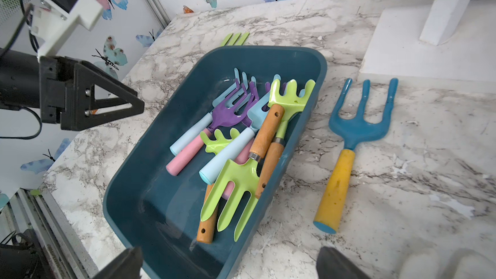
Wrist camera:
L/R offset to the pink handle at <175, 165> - Left: 86 millimetres
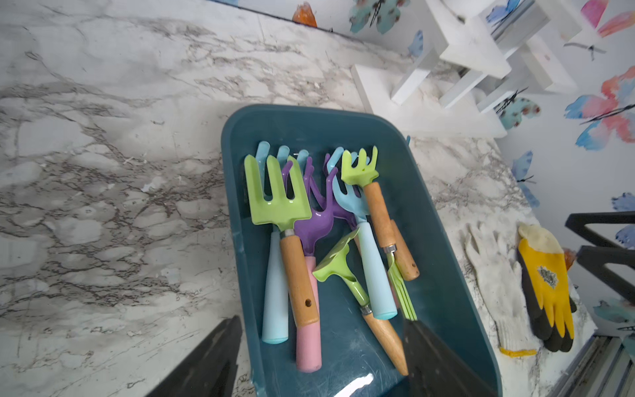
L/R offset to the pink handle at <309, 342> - Left: 11 millimetres
